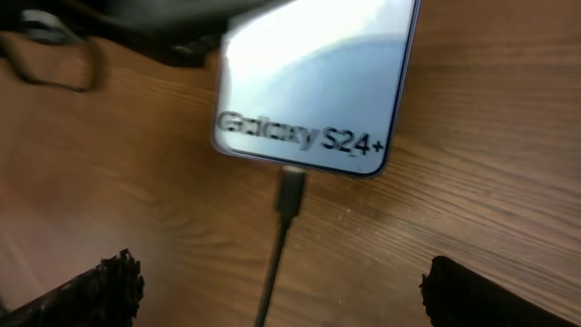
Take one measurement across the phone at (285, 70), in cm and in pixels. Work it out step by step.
Physical span: about 7.3 cm
Edges: (222, 60), (401, 90)
Span in the image = sqrt((401 - 222)^2 + (90 - 60)^2) = 181 px
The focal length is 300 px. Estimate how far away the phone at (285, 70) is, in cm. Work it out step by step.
Distance from the camera = focal length * physical span / span in the image = 300 * 7.3 / 181 = 12.1 cm
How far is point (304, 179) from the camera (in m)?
0.125
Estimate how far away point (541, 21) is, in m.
0.253
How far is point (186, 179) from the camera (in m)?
0.377
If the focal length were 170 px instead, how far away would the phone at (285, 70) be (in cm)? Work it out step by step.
Distance from the camera = focal length * physical span / span in the image = 170 * 7.3 / 181 = 6.9 cm
